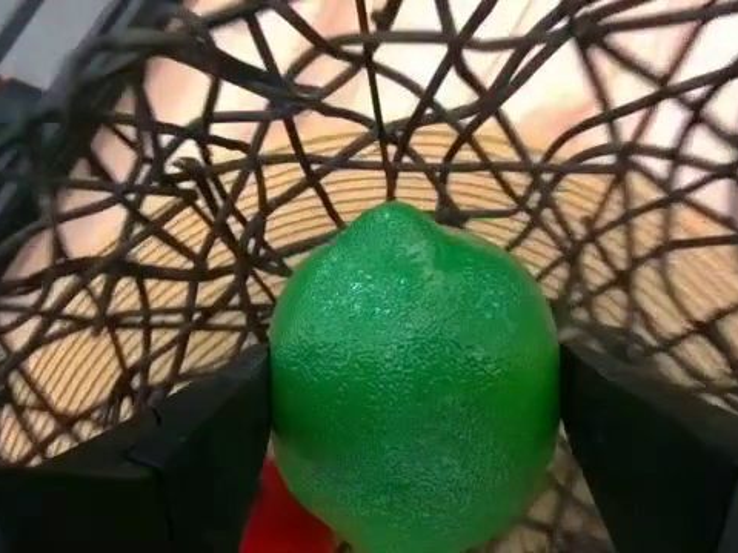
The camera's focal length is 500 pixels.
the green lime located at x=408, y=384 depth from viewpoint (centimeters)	9
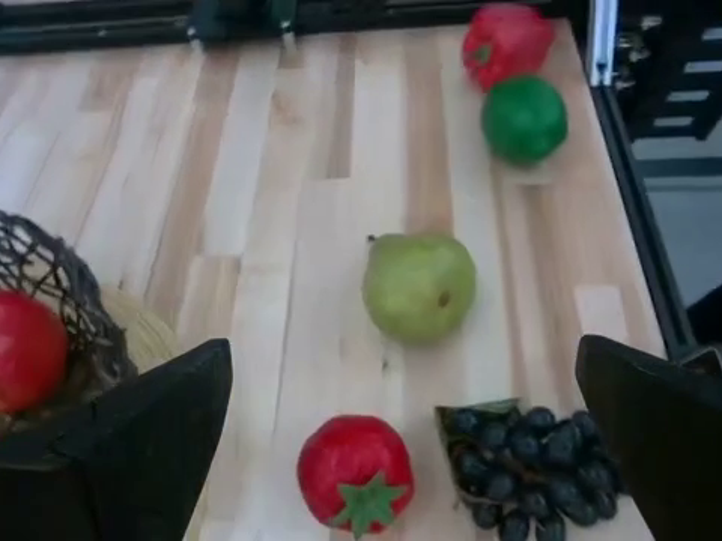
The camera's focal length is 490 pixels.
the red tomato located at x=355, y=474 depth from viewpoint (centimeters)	26
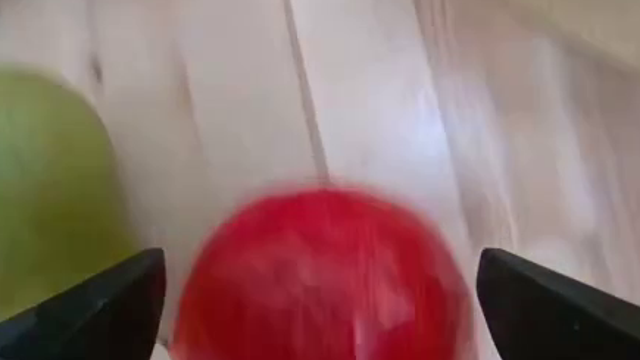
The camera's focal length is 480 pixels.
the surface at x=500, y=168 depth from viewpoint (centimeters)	18
